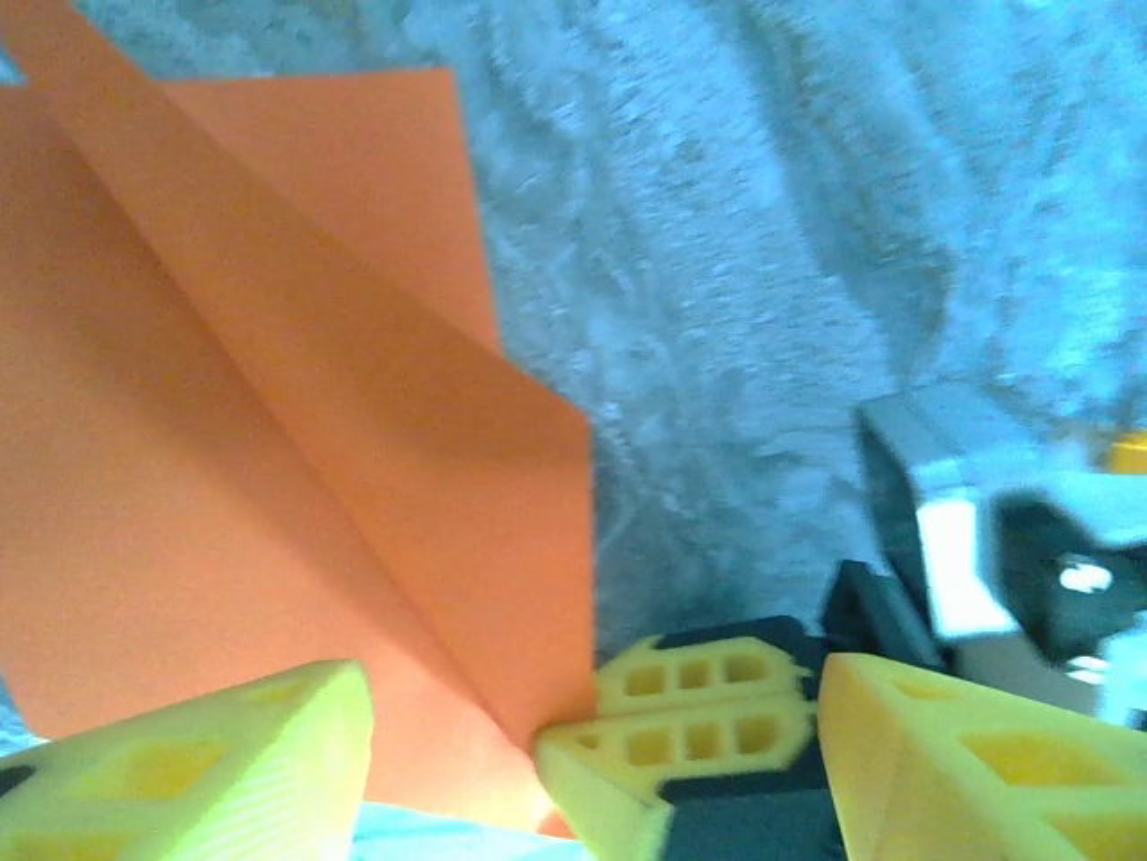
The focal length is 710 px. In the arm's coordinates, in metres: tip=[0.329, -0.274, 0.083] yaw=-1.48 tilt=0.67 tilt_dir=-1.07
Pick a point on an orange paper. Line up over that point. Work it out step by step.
Orange paper: at (280, 456)
Going straight down, the gripper lands at: (427, 568)
Error right in the image ≈ -0.023 m
Error up in the image ≈ 0.023 m
Image right, in the arm's axes = (cos(yaw), sin(yaw)) = (cos(-1.48), sin(-1.48)) = (0.091, -0.996)
Image up, in the arm's axes = (-sin(yaw), cos(yaw)) = (0.996, 0.091)
Move = error right × image right + error up × image up = -0.023 × (0.091, -0.996) + 0.023 × (0.996, 0.091) = (0.021, 0.025) m
New position = tip + move = (0.329, -0.274) + (0.021, 0.025) = (0.350, -0.249) m
Distance to move = √(0.021² + 0.025²) = 0.033 m
Lined up before moving (within 0.02 m)? 0.033 ≥ 0.02, so no
